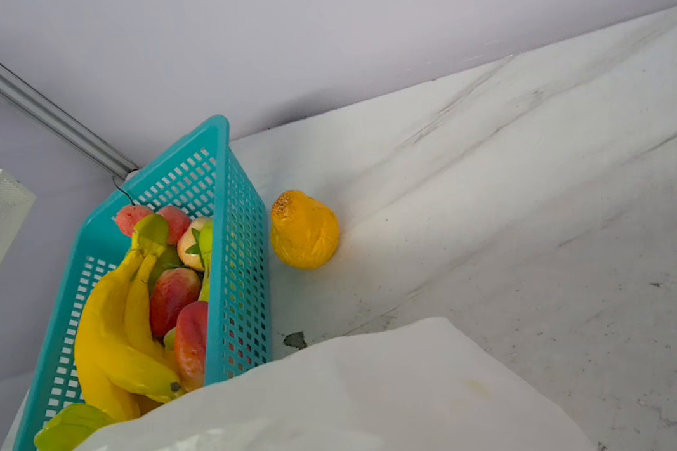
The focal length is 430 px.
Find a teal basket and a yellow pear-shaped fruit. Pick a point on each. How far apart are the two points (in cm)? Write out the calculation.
Teal basket: at (197, 179), depth ≈ 49.3 cm
Yellow pear-shaped fruit: at (303, 219), depth ≈ 36.7 cm
Offset in the image plane ≈ 13.8 cm
Depth offset = 49.3 − 36.7 = 12.6 cm
Total distance = √(offset in the image plane² + depth offset²) = √(13.8² + 12.6²) = 18.7 cm
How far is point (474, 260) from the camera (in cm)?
32.6
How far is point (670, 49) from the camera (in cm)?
30.7
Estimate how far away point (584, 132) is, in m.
0.319
